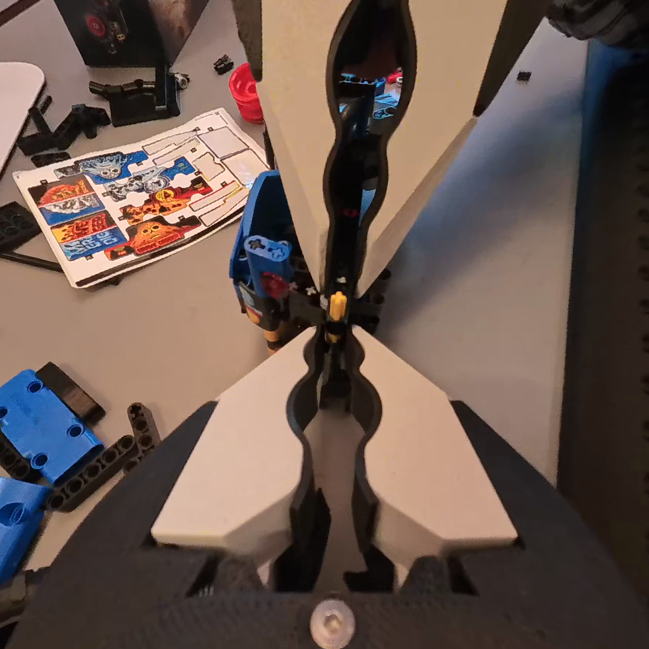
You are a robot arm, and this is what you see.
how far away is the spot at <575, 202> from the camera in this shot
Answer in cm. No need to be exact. Approximately 24 centimeters.
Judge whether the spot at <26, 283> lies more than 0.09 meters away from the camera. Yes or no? Yes.
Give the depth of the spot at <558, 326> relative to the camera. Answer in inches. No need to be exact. Approximately 8 inches.
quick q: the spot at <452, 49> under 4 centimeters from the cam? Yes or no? No.
